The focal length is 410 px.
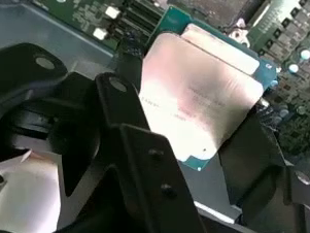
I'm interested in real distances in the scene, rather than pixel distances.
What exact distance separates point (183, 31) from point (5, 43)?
0.191m

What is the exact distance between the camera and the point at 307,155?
36.0cm

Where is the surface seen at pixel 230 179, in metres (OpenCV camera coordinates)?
(0.026, 0.022, 0.141)

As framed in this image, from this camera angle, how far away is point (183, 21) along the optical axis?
0.136 m

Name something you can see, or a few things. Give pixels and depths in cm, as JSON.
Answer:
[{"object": "cpu", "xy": [194, 95], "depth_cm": 14.2}]

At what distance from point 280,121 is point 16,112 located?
1.008 ft

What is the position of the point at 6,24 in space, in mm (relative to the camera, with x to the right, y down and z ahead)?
(-109, -68, 303)

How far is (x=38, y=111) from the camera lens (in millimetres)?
100

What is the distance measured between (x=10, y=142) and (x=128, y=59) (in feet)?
0.156

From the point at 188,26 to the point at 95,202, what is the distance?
69 mm

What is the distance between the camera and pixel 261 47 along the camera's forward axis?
1.111 feet

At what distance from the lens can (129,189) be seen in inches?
3.07

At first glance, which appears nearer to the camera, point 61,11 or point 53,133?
point 53,133

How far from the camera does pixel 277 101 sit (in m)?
0.363

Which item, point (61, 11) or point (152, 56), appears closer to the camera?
point (152, 56)

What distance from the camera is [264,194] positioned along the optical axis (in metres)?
0.121

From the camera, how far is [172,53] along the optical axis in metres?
0.134

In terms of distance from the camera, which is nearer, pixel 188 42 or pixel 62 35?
pixel 188 42
